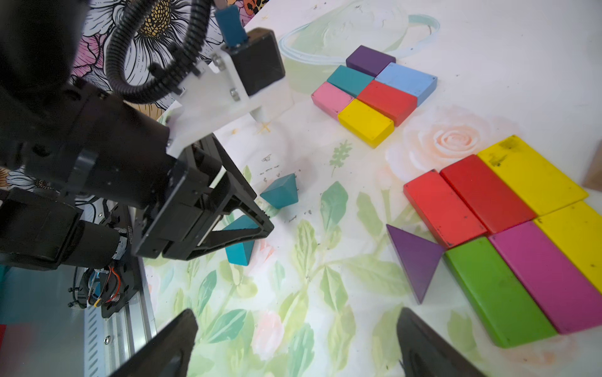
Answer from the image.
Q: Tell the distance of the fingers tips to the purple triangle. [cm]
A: 10.5cm
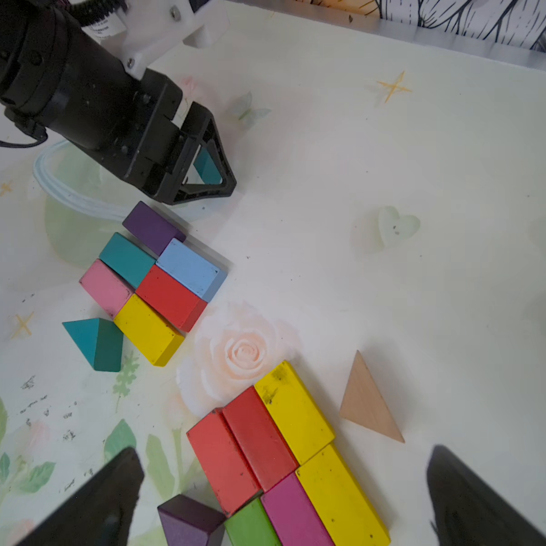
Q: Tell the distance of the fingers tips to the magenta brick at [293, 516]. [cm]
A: 13.3cm
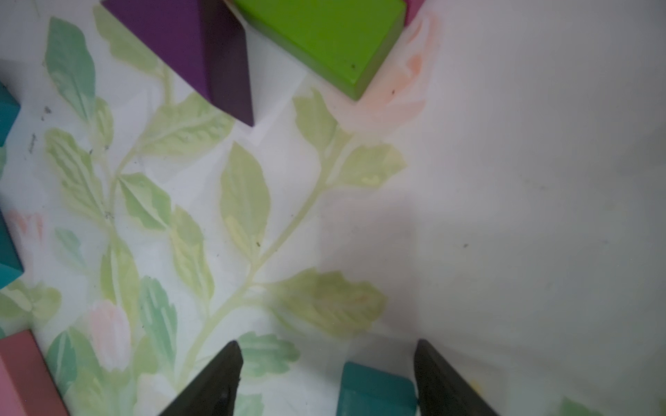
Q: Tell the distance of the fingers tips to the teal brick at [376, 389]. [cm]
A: 2.2cm
